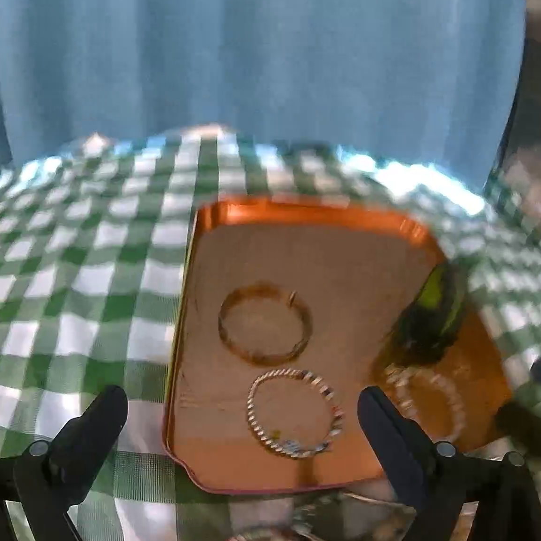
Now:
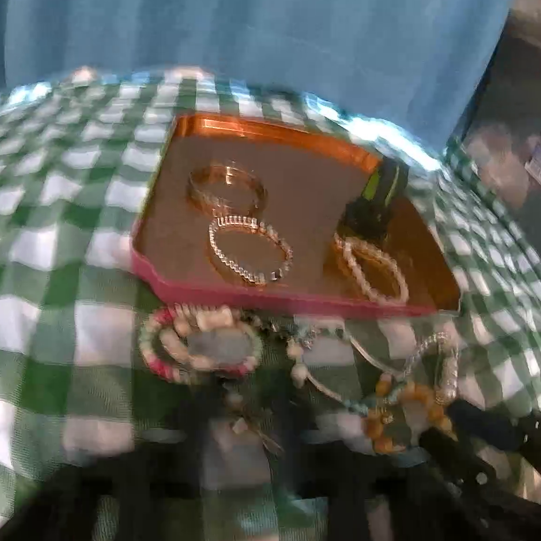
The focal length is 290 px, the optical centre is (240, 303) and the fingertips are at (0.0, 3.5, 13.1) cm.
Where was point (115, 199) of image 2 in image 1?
[139, 352]
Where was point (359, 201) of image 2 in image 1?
[416, 310]
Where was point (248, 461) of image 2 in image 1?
out of view
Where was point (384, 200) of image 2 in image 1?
[448, 316]
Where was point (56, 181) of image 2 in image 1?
[70, 323]
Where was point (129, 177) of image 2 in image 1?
[152, 312]
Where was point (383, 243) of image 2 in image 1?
[440, 360]
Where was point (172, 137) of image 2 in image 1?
[195, 236]
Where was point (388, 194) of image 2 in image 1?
[453, 310]
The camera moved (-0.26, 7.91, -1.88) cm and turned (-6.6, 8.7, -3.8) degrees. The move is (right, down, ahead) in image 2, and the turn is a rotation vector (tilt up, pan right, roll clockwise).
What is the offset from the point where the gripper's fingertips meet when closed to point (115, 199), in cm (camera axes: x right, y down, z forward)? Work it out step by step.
In image 1: (139, 352)
Lens distortion: too large to triangulate
Depth by eye ~ 18.1 cm
Right of the camera ~ -8.8 cm
Down from the camera ~ -7.3 cm
From the fingertips = (right, down, depth) - fingertips = (-8.8, -7.3, 18.1) - (0.0, 3.5, 13.1) = (-8.8, -10.8, 5.0) cm
Between the fingers? no
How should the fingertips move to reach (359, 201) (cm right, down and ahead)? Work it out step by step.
In image 1: (416, 310)
Lens distortion: too large to triangulate
Depth by eye ~ 21.1 cm
Right of the camera ~ 9.7 cm
Down from the camera ~ -8.3 cm
From the fingertips = (right, down, depth) - fingertips = (9.7, -8.3, 21.1) - (0.0, 3.5, 13.1) = (9.7, -11.8, 8.0) cm
Between the fingers? no
